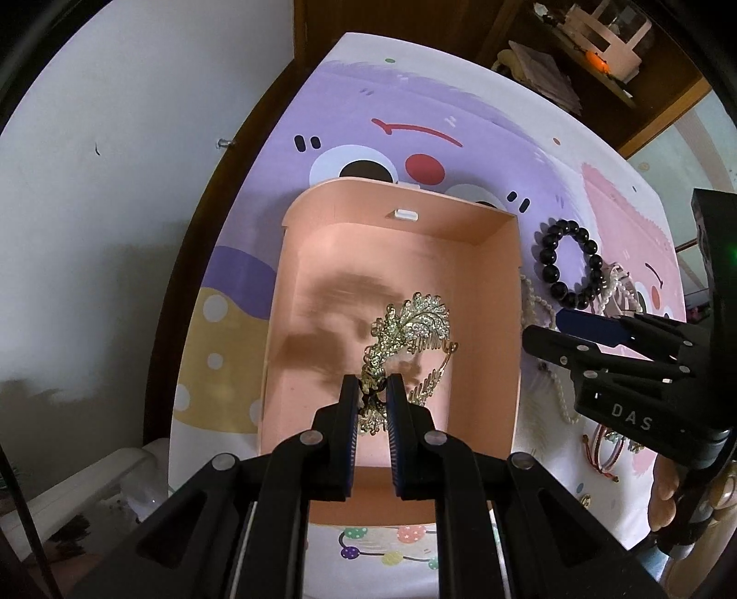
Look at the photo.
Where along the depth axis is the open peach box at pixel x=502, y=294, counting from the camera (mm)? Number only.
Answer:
154
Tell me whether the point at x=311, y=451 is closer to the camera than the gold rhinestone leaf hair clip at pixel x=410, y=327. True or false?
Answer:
True
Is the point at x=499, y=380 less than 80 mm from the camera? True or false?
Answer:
False
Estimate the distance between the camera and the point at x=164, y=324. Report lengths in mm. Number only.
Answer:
701
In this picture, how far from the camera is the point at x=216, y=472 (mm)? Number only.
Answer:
61
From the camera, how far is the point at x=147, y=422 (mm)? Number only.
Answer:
635
